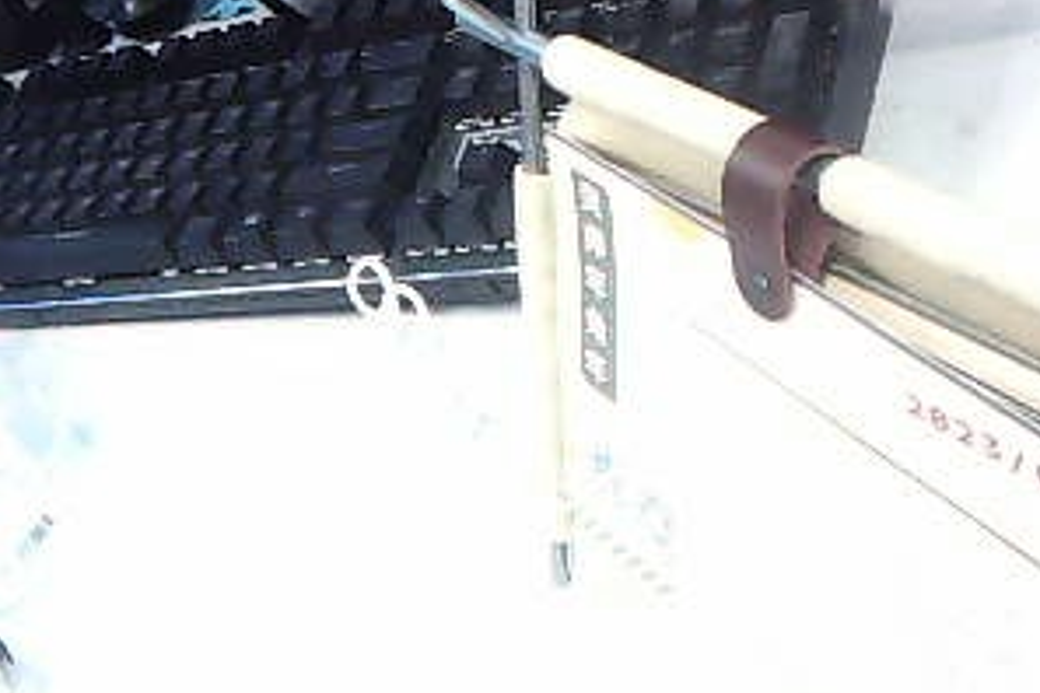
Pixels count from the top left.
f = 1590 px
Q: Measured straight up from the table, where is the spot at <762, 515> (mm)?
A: Roughly 71 mm
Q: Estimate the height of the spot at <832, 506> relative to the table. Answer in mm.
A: Roughly 86 mm
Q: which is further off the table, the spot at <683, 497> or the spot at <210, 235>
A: The spot at <683, 497>
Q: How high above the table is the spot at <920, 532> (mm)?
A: Roughly 94 mm
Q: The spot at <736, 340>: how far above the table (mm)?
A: Roughly 108 mm
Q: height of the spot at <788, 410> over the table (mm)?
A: Roughly 100 mm
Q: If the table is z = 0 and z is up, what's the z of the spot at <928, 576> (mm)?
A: Roughly 86 mm
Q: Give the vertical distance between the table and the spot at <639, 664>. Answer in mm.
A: Roughly 0 mm
